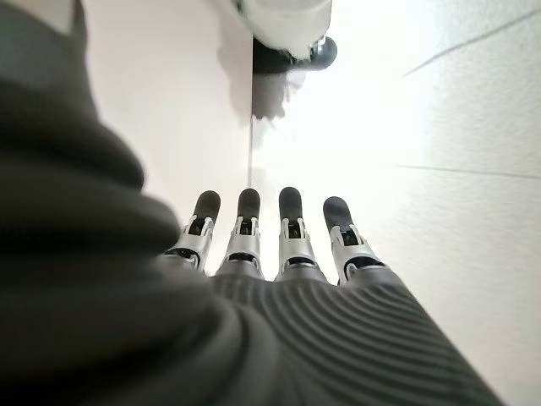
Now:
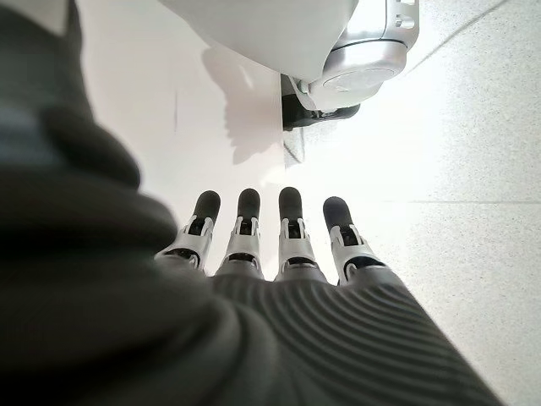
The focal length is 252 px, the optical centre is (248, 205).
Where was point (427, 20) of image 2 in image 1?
out of view
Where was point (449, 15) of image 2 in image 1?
out of view
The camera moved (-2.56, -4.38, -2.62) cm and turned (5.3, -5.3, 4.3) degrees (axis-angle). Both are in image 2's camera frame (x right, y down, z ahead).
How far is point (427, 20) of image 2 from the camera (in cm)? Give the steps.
Match in image 1: out of view, so can't triangulate
Depth by eye ≈ 44.9 cm
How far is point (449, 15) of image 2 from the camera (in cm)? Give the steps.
Match in image 1: out of view, so can't triangulate
Depth by eye ≈ 43.9 cm
